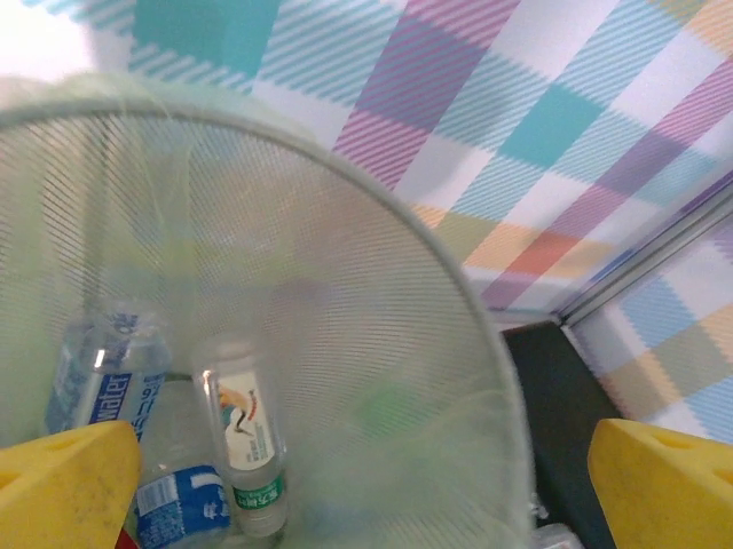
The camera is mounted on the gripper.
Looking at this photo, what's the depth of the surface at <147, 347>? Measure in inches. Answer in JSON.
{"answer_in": 11.6}
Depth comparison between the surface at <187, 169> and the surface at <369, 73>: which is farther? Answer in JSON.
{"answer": "surface at <369, 73>"}
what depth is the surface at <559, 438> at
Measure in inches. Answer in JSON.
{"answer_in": 20.7}
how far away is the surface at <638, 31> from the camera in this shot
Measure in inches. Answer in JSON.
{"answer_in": 15.8}
